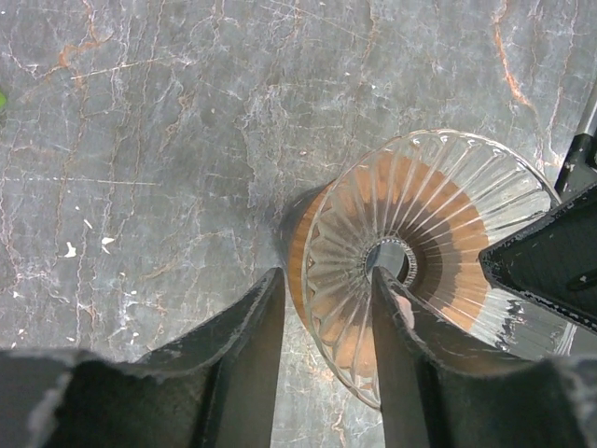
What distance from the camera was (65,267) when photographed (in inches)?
11.84

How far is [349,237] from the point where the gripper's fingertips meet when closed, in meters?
0.03

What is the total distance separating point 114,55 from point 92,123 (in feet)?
0.17

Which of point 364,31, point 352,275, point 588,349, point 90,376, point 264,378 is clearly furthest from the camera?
point 588,349

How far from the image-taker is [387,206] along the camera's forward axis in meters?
0.18

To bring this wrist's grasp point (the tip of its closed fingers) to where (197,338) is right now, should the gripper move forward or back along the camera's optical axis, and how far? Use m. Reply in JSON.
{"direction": "back", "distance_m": 0.063}

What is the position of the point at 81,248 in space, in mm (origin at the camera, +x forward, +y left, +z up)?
(302, 155, -18)

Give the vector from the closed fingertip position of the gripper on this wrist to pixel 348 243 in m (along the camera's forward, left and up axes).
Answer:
(0.025, -0.011, 0.011)

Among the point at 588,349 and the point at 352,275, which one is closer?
the point at 352,275

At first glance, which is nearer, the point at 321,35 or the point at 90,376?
the point at 90,376

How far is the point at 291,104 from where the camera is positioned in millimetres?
317

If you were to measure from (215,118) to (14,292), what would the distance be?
18.7 cm

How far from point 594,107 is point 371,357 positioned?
13.77 inches

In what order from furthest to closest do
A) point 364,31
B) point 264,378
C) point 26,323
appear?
point 364,31
point 26,323
point 264,378

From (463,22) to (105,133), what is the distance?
300 mm

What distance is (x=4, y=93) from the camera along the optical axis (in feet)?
0.95

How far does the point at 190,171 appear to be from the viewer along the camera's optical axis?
0.31 meters

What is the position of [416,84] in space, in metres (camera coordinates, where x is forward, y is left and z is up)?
(0.331, -0.099, 0.117)

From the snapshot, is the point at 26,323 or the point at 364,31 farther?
the point at 364,31

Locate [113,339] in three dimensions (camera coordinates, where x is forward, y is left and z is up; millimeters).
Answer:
(307, 135, -85)

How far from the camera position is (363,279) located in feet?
0.58

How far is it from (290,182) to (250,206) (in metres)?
0.04

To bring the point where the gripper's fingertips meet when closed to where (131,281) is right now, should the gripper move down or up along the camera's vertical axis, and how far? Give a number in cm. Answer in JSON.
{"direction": "down", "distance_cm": 2.3}

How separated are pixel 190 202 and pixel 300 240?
161mm

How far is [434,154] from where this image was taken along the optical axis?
0.17 meters

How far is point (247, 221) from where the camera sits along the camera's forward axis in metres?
0.32

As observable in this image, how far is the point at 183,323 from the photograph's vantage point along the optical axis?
12.35 inches
